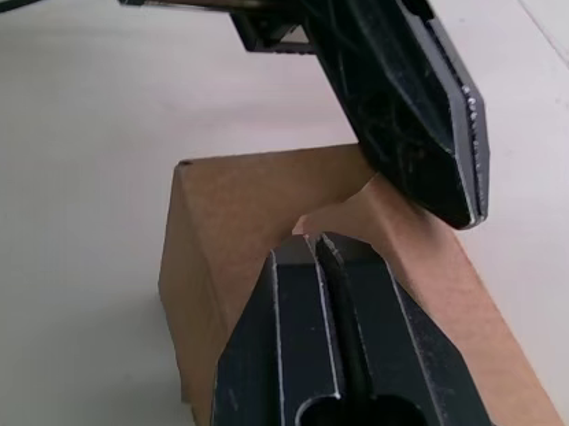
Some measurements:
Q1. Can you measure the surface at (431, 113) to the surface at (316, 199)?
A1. Roughly 1.3 inches.

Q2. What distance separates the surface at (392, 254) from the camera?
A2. It's roughly 4.4 inches from the lens.

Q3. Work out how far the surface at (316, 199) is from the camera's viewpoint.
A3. Approximately 5.1 inches.

